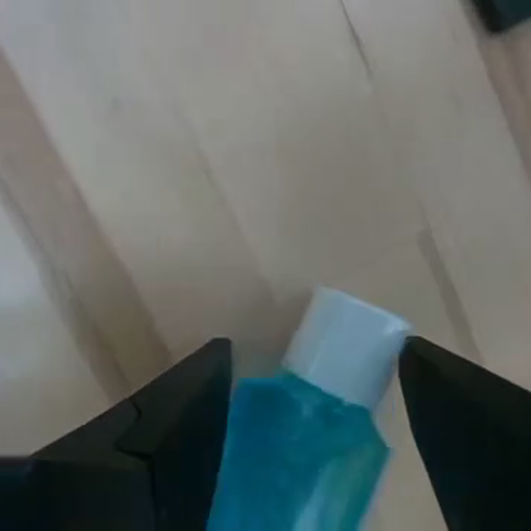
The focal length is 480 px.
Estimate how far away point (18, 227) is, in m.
0.10
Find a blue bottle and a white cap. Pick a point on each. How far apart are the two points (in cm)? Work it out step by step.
Blue bottle: at (306, 456), depth ≈ 9.6 cm
White cap: at (351, 337), depth ≈ 10.1 cm
Offset in the image plane ≈ 2.6 cm
Depth offset = 10.1 − 9.6 = 0.5 cm
Total distance = √(offset in the image plane² + depth offset²) = √(2.6² + 0.5²) = 2.6 cm
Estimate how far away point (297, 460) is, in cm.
9.6
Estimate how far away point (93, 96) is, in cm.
10.8
